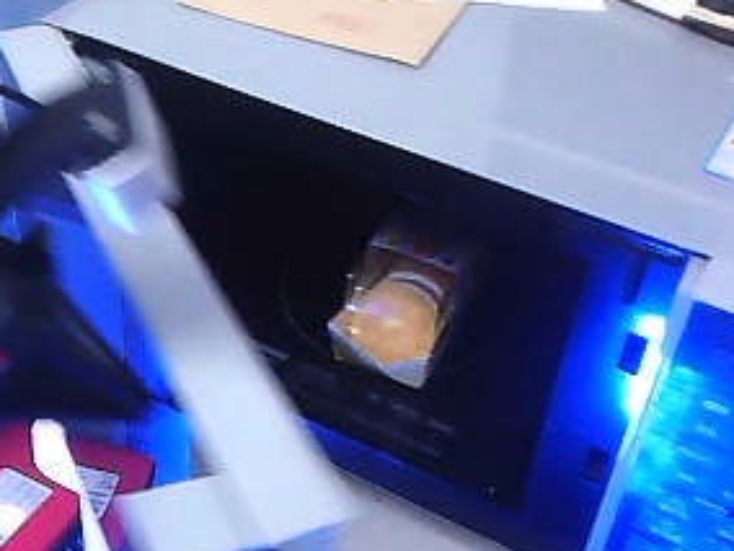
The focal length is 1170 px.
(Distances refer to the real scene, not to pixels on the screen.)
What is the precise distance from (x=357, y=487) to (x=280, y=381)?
0.273 ft

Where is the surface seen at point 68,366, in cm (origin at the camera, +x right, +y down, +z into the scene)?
(-11.0, 3.3, 42.5)

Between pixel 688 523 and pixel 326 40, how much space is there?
1.007 ft

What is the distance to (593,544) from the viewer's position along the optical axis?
1.997 feet

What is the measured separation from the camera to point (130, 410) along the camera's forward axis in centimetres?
44.3

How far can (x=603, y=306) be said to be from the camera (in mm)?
560

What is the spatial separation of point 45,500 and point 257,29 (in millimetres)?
455

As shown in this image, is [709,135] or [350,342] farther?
[350,342]

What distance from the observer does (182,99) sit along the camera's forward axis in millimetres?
613

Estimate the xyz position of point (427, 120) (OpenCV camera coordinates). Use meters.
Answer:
(0.030, -0.076, 0.583)

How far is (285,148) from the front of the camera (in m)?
0.60

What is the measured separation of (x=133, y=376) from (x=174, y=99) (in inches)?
8.65

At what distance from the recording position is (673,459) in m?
0.55

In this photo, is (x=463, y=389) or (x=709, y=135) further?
(x=463, y=389)

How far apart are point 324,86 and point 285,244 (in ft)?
0.84

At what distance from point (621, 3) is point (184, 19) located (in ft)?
0.83

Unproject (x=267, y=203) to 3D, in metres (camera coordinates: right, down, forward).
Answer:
(-0.072, -0.052, 0.842)

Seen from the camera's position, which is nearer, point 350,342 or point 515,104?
point 515,104

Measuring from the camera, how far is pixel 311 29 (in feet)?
2.11

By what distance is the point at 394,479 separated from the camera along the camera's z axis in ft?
2.33

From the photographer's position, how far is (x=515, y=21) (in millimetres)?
672
